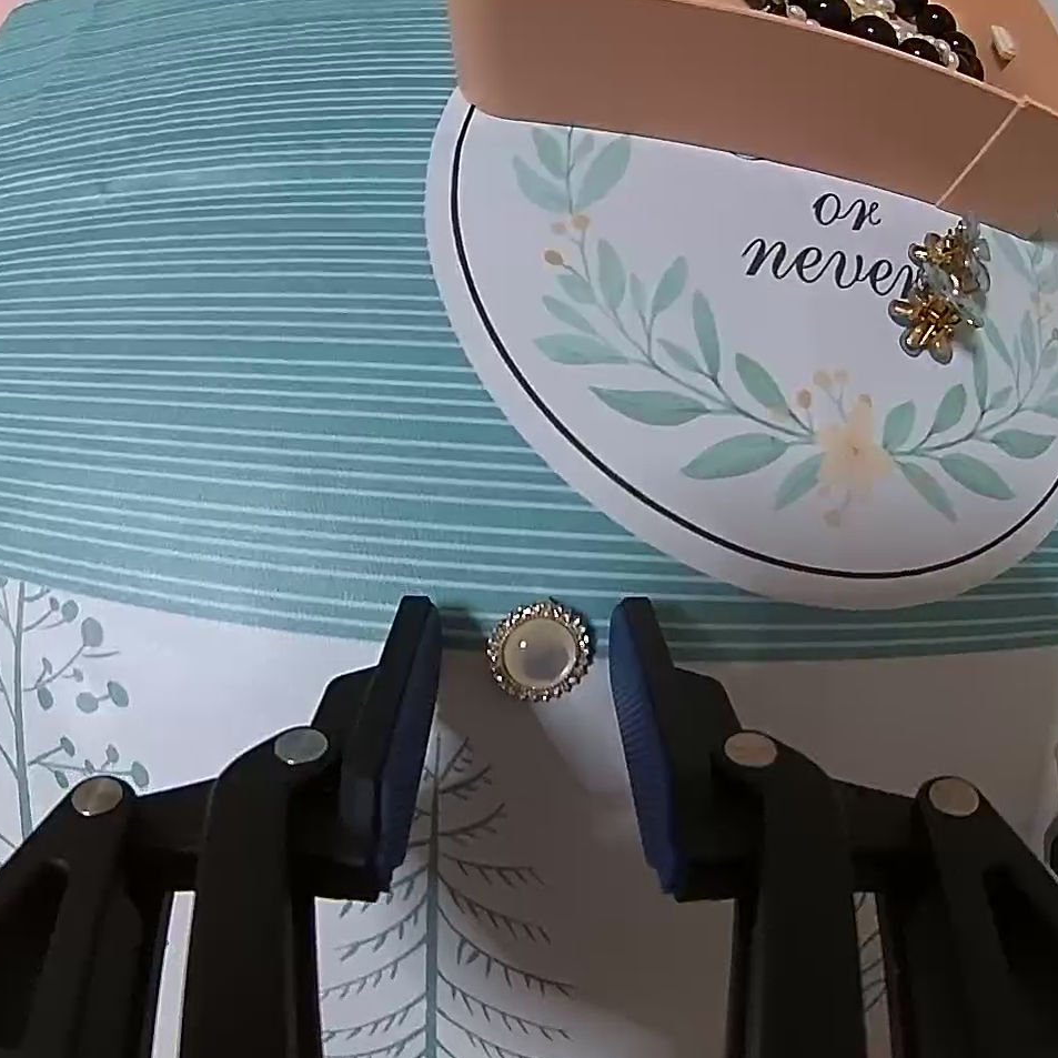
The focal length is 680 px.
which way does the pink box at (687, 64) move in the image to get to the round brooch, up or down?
Down.
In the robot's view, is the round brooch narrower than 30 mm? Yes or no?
Yes.
